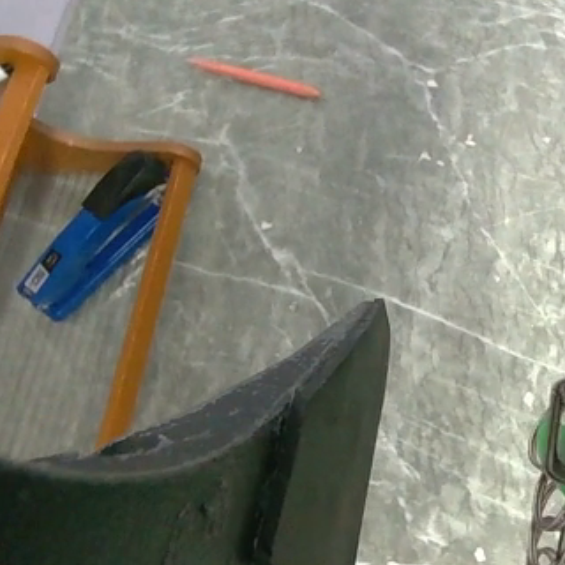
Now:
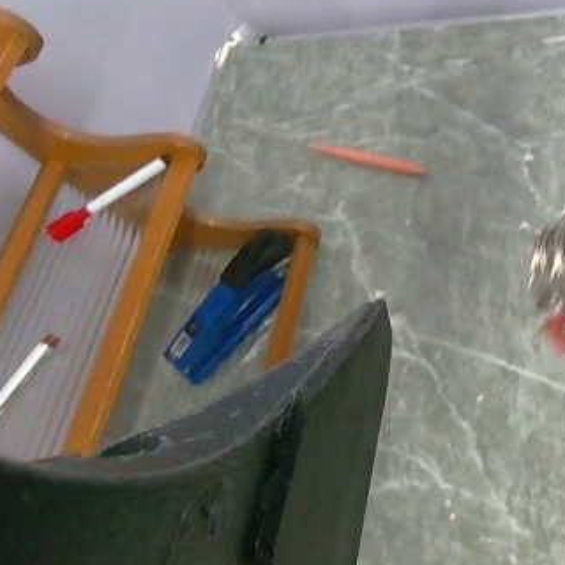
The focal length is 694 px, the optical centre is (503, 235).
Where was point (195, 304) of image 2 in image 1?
[54, 233]
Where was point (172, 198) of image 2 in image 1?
[15, 112]
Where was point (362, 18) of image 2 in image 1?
out of view
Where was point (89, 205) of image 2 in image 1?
out of view
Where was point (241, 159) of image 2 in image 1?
[111, 73]
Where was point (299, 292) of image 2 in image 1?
[176, 222]
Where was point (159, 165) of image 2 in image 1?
out of view
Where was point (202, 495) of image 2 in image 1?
on the gripper
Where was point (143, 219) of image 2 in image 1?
out of view
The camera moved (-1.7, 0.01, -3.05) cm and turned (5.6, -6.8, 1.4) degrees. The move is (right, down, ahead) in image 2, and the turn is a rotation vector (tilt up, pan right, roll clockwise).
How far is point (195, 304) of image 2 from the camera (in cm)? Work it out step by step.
Same point in image 1: (54, 233)
Lens distortion: too large to triangulate
Estimated depth ≈ 67.1 cm
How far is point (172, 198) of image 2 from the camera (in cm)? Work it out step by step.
Same point in image 1: (15, 112)
Lens distortion: too large to triangulate
Estimated depth ≈ 53.0 cm
